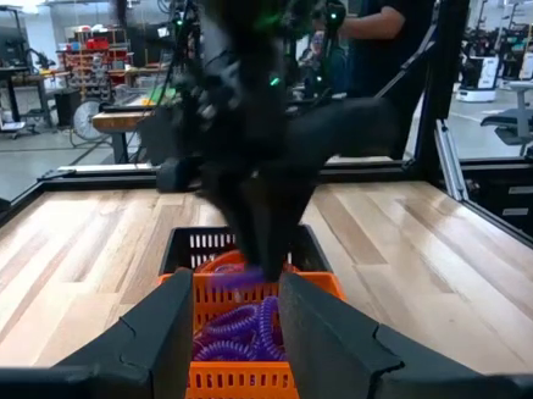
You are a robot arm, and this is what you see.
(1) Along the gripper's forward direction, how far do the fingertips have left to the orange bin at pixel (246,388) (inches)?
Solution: 4.6 inches along the approach axis.
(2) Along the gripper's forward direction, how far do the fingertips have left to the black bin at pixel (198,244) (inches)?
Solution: 13.2 inches along the approach axis.
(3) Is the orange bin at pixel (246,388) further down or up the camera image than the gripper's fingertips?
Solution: The orange bin at pixel (246,388) is further down in the camera image.
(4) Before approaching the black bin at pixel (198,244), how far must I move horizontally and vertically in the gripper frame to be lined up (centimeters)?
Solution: The gripper should go 2.3 centimeters left and 12.8 centimeters down.
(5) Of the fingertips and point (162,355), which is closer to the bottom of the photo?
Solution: Point (162,355) is closer to the bottom edge than the fingertips.
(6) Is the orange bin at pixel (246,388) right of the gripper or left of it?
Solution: Right, no doubt.
